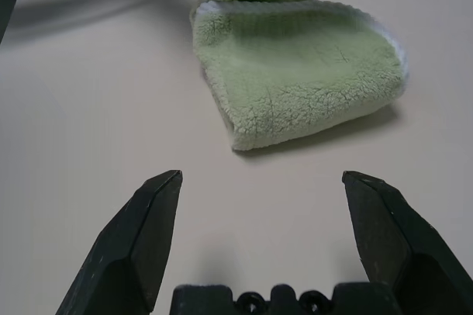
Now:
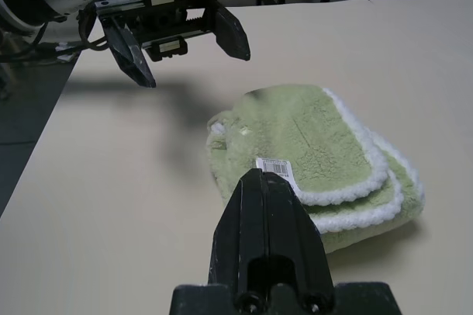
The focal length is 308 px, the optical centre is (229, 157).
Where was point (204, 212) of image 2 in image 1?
[187, 99]
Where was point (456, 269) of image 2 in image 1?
[426, 142]
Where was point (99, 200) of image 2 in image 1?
[75, 90]
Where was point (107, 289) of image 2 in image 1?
[95, 167]
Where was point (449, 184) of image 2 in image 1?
[424, 74]
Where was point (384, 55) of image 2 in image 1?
out of view
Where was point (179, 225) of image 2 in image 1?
[163, 111]
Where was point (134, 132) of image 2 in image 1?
[105, 27]
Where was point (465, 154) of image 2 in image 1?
[441, 48]
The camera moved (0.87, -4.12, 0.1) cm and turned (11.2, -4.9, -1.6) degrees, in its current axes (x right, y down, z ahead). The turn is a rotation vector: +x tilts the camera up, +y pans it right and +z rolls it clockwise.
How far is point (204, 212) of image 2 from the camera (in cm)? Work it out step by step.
Same point in image 1: (187, 99)
Lens distortion: small
With the camera's turn undone = (187, 99) rotated by (-11.2, 4.9, 1.6) degrees = (215, 159)
Shift in y = 159 - 212 = -53 px
Pixels from centre = 159 - 157 = 2 px
Depth = (focal length × move down - pixels from centre × move ahead) / shift = (308 × (-4.12) - 2 × 0.1) / (-53) = (-1268.96 - 0.2) / (-53) = -1269.16 / (-53) = 23.9 cm
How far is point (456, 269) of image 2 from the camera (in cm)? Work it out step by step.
Same point in image 1: (426, 142)
Lens distortion: small
With the camera's turn undone = (426, 142) rotated by (-11.2, 4.9, 1.6) degrees = (468, 210)
Shift in y = 210 - 269 = -59 px
Pixels from centre = 210 - 157 = 53 px
Depth = (focal length × move down - pixels from centre × move ahead) / shift = (308 × (-4.12) - 53 × 0.1) / (-59) = (-1268.96 - 5.3) / (-59) = -1274.26 / (-59) = 21.6 cm
